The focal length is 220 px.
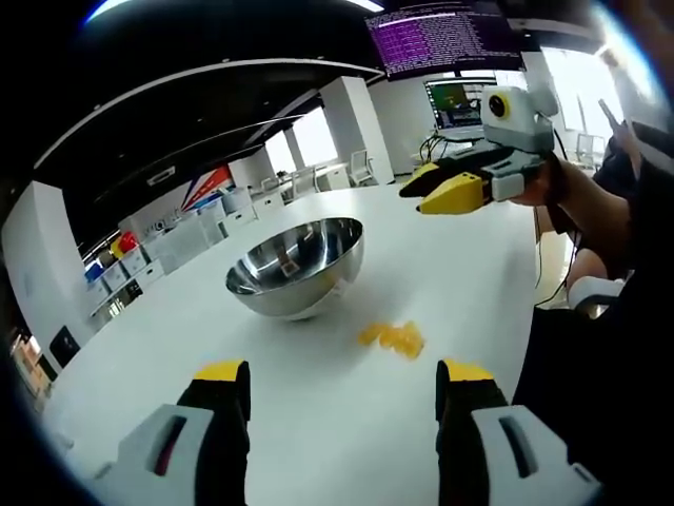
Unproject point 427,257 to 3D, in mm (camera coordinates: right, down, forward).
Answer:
(131, 0, 339)

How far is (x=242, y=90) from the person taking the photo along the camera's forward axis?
2723 millimetres

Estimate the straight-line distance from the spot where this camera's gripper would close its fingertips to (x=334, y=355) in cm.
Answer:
11.5

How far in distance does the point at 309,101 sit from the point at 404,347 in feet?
18.483

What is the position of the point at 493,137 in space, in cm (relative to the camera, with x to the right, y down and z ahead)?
(15.9, -12.8, 17.3)

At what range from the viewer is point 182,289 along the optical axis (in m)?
0.582

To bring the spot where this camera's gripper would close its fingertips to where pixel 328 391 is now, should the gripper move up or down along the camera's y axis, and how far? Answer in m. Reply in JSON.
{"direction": "down", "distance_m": 0.077}

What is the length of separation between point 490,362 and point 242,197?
8.573 feet

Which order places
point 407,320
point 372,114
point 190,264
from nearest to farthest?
point 407,320, point 190,264, point 372,114

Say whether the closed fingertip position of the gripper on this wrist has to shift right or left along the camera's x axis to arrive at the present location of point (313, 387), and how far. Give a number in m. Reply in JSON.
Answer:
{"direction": "left", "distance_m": 0.029}

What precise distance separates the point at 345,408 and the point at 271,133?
22.333ft

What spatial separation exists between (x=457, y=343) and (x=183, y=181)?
7.876m

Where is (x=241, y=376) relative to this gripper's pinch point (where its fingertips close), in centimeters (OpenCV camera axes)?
(-4.5, 0.5, -3.9)

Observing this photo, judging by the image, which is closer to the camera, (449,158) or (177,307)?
(449,158)

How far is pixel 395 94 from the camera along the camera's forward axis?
3.539 meters

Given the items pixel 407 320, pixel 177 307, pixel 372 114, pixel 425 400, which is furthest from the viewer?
pixel 372 114

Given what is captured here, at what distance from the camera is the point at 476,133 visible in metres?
0.601

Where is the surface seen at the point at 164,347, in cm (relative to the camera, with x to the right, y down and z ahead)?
(-36.7, 18.2, 31.6)

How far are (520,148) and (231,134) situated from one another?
247.32 inches

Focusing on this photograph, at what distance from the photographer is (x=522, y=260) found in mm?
243

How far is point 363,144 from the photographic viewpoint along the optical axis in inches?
145.03

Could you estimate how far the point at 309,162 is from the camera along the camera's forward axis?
5416 millimetres

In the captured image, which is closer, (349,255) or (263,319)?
(349,255)

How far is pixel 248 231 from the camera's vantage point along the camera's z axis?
0.983 metres

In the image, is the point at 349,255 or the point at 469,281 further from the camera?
the point at 469,281

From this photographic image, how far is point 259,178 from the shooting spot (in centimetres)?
631.7

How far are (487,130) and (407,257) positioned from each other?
23.4cm
